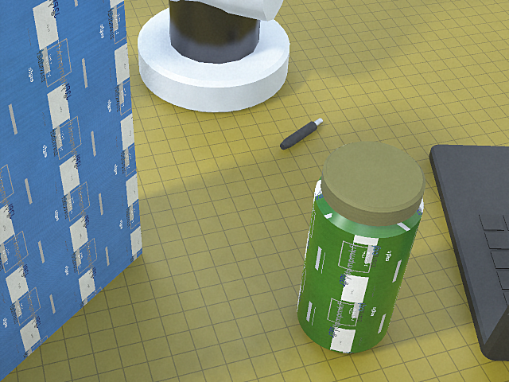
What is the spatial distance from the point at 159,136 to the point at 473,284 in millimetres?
287

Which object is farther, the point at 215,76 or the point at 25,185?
the point at 215,76

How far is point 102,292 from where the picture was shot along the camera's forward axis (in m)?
0.541

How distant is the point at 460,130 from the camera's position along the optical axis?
2.264 feet

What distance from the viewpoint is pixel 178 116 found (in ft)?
2.241

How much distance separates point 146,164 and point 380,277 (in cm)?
25.5

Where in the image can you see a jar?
(359, 244)

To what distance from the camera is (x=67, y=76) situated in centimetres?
40.9

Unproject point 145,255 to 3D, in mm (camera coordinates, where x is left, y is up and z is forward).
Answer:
(80, -47, 567)

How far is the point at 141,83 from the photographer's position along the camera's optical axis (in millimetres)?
714

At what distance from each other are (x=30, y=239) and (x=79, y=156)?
56 mm

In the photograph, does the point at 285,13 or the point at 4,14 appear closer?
the point at 4,14

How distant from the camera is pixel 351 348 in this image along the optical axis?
0.505m

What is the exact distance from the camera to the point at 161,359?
505 millimetres

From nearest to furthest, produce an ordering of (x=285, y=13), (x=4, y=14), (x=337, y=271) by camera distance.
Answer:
(x=4, y=14) → (x=337, y=271) → (x=285, y=13)

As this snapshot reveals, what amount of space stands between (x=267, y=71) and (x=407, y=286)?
23.6cm

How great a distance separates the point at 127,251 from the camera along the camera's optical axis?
54.7 centimetres

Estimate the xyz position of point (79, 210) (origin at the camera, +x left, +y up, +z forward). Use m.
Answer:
(0.108, -0.012, 0.474)
